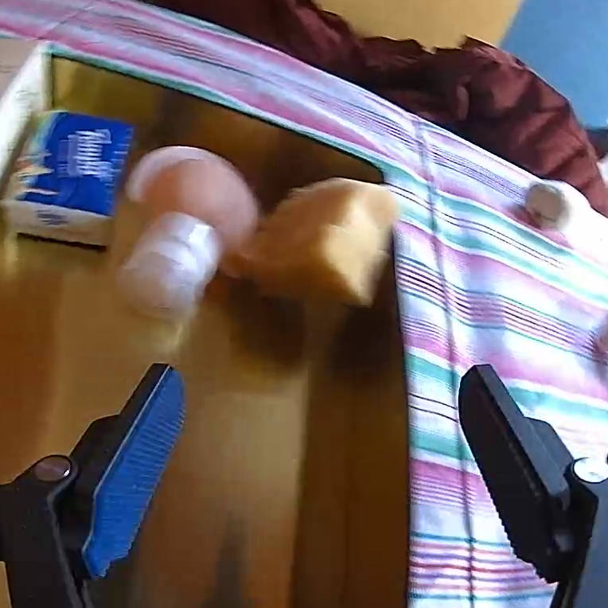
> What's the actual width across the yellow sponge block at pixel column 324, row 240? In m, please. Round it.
0.06m
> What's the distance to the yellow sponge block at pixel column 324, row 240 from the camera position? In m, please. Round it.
0.21m
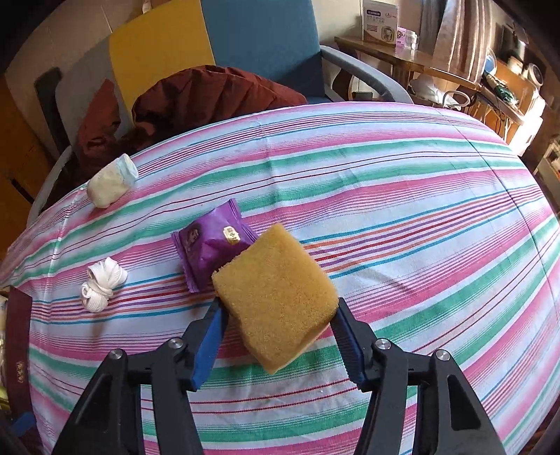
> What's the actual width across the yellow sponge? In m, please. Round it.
0.05m
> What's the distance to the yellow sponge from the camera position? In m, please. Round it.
0.11m
